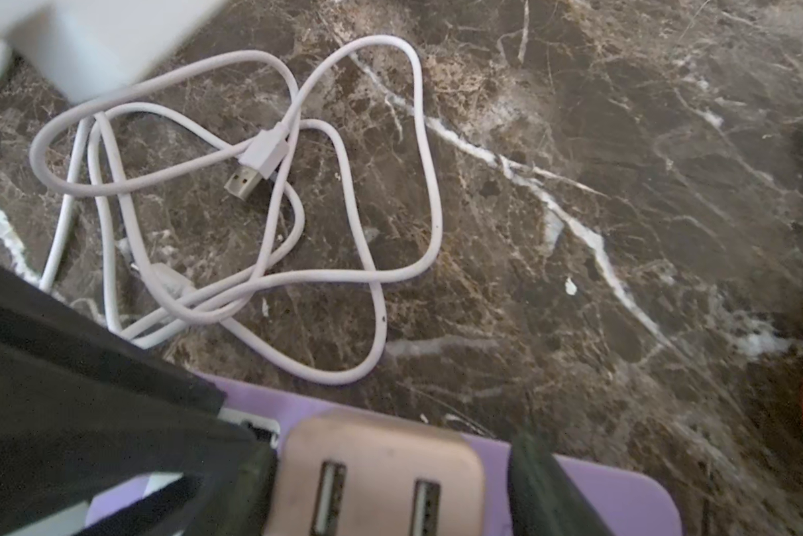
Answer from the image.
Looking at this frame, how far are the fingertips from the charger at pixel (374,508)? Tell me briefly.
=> Estimated at 0.6 in.
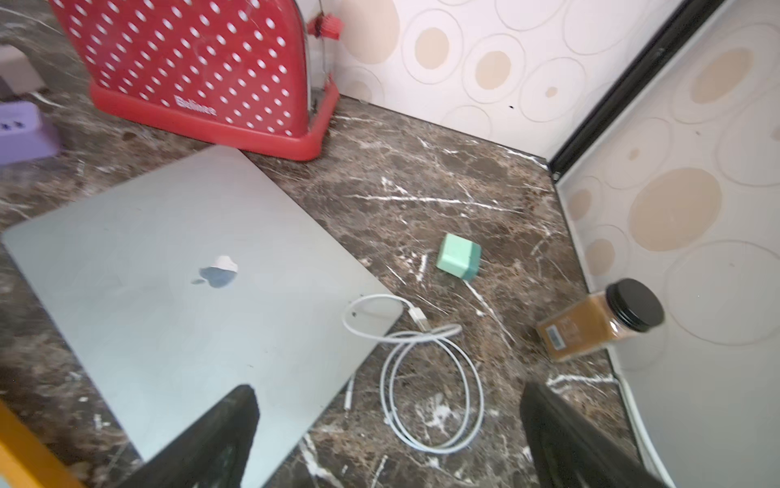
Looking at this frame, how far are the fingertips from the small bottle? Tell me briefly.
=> Estimated at 9.6 in.
